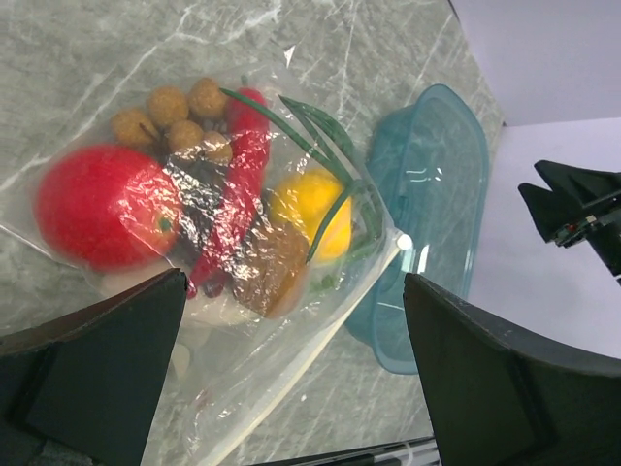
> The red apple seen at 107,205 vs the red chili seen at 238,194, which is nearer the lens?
The red apple is in front.
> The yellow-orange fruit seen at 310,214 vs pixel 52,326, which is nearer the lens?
Pixel 52,326 is in front.
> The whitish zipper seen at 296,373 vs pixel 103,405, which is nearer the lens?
Pixel 103,405 is in front.
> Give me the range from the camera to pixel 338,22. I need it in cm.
Somewhere near 43.4 cm.
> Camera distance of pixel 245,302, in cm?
It's 26.2 cm away.
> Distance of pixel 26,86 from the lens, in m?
Estimated at 0.237 m.
